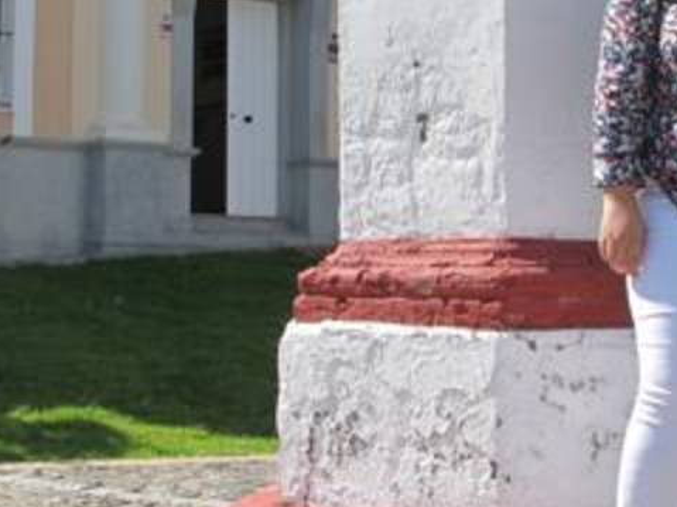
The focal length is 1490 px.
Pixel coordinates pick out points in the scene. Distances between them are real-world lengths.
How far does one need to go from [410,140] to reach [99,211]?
926 cm

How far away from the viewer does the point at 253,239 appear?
1353 centimetres

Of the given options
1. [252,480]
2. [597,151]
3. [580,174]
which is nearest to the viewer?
[597,151]

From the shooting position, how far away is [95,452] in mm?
6330

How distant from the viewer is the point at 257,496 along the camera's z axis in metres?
3.81

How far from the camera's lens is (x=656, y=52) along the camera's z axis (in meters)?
2.83

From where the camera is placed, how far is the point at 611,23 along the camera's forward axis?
2.86 m

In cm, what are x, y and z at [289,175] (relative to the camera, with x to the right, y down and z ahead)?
(-46, -73, 1407)

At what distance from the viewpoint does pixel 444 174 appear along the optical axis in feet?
11.2

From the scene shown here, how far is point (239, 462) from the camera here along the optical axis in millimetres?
5950

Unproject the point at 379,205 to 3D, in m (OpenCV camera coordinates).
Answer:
(0.10, -0.12, 3.58)

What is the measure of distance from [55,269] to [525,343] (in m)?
9.07

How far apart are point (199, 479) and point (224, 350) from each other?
3633mm

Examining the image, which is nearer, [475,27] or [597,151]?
[597,151]

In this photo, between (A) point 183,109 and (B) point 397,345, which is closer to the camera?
(B) point 397,345

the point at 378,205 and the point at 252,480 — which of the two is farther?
the point at 252,480

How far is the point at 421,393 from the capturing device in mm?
3308

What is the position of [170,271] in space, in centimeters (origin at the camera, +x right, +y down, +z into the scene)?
(-131, 14, 1181)

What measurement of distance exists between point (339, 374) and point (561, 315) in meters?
0.60

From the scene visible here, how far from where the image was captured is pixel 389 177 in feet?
11.7

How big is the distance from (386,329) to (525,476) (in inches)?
19.4

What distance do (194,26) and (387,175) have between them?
33.8ft

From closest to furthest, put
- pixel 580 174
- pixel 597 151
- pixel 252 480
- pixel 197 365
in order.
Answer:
pixel 597 151 < pixel 580 174 < pixel 252 480 < pixel 197 365
